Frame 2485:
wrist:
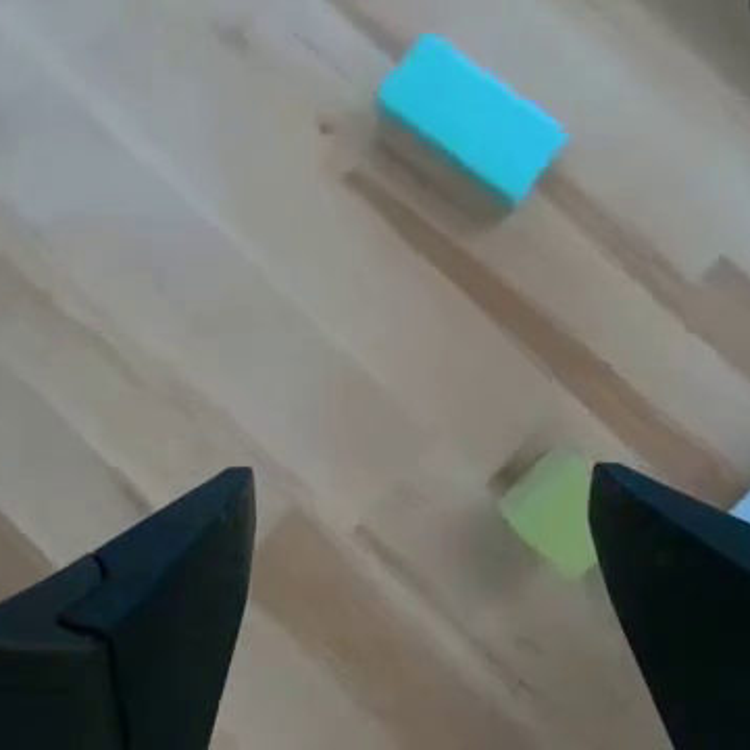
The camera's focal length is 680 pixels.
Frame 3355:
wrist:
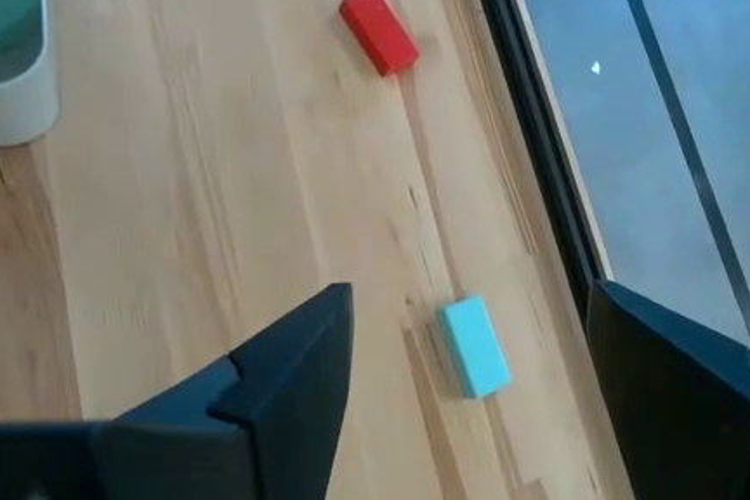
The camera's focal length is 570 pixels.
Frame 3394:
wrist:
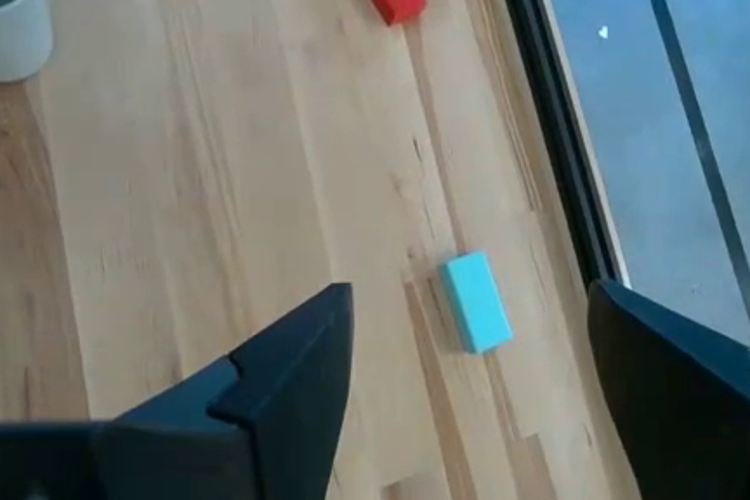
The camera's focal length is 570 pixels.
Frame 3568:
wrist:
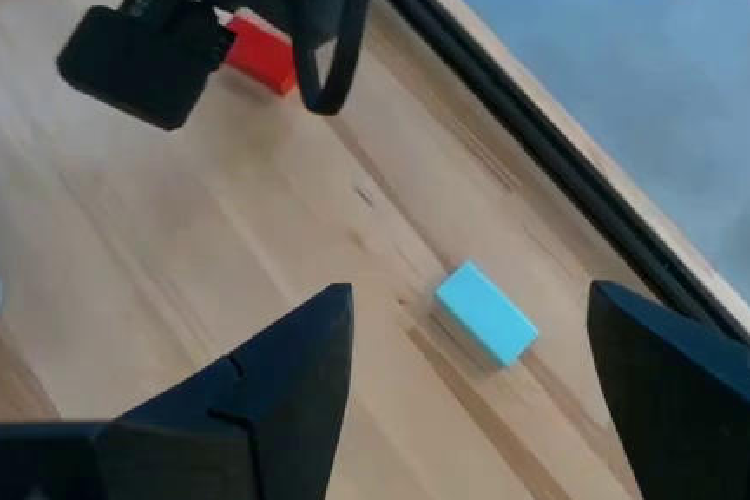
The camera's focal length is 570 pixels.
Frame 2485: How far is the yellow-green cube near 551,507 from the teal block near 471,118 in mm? 131
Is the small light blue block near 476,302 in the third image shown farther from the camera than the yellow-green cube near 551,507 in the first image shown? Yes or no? Yes
